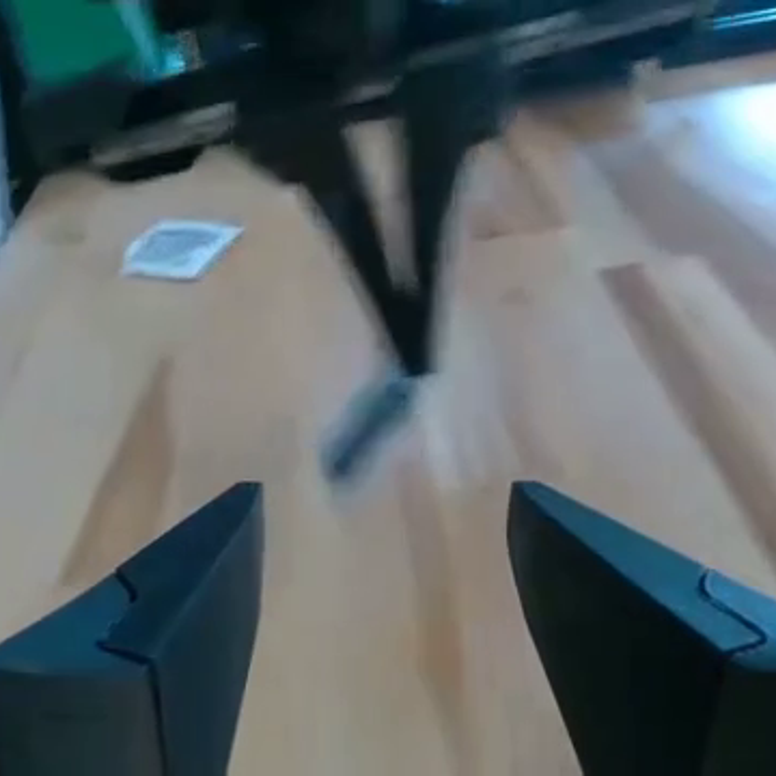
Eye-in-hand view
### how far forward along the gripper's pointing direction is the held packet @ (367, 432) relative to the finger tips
Around 0.139 m forward.

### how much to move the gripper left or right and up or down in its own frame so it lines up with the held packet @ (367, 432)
Shift 0.002 m right and 0.049 m down.

